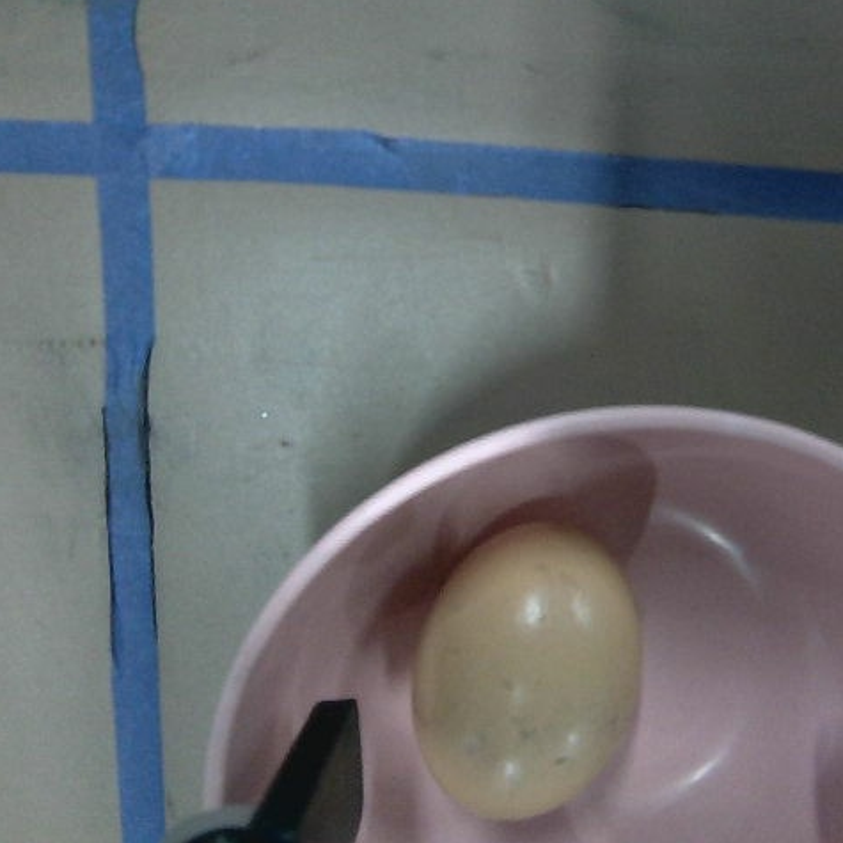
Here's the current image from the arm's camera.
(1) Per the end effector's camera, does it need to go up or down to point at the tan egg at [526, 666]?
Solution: up
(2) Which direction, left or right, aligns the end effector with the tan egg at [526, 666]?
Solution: left
